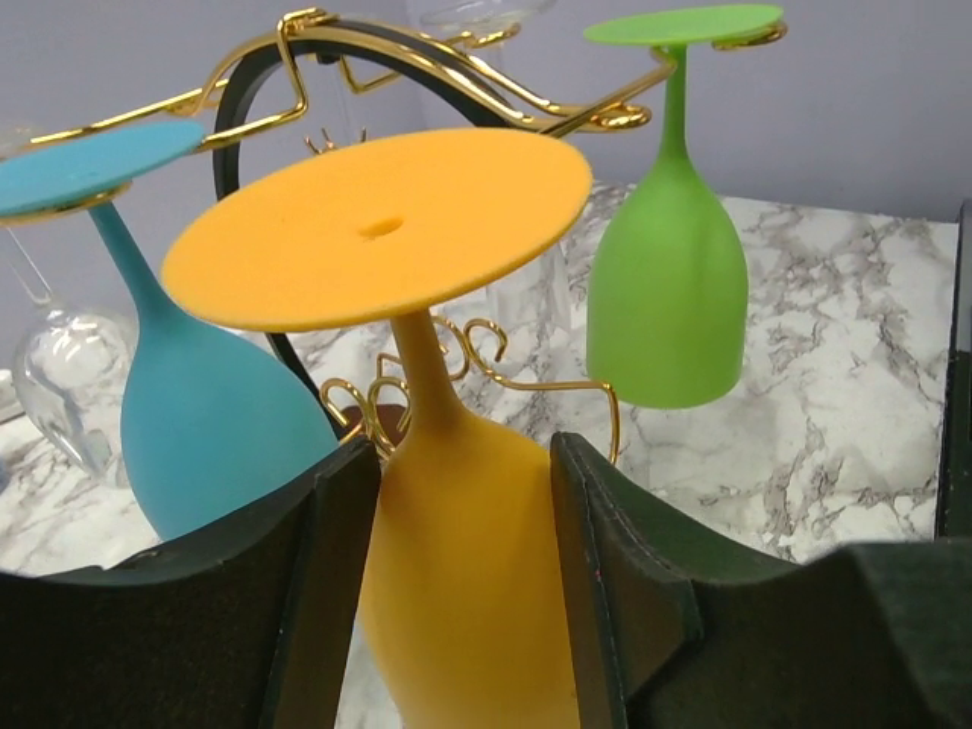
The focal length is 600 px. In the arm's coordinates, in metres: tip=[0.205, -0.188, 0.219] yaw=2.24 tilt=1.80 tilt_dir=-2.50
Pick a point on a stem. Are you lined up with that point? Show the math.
Stem: at (436, 406)
Where the gripper would land if lowered straight down: (462, 446)
Error right in the image ≈ -0.002 m
Error up in the image ≈ -0.010 m, after correcting for the viewing angle (in raw pixels, the point is above the landing spot)
Image right, in the arm's axes = (cos(yaw), sin(yaw)) = (cos(2.24), sin(2.24)) = (-0.620, 0.784)
Image up, in the arm's axes = (-sin(yaw), cos(yaw)) = (-0.784, -0.620)
Move = error right × image right + error up × image up = -0.002 × (-0.620, 0.784) + (-0.010) × (-0.784, -0.620) = (0.009, 0.005) m
New position = tip + move = (0.205, -0.188) + (0.009, 0.005) = (0.214, -0.183) m
Length of the move = √(0.009² + 0.005²) = 0.010 m
Lined up (within 0.02 m)? 0.010 < 0.02, so yes
